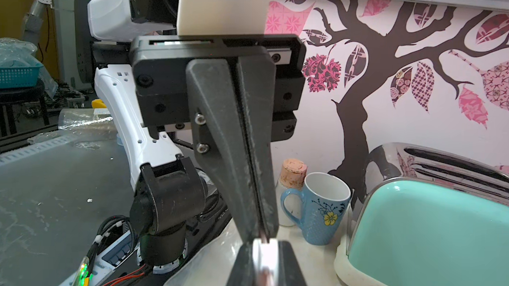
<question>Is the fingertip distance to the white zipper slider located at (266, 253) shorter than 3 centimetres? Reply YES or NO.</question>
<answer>YES</answer>
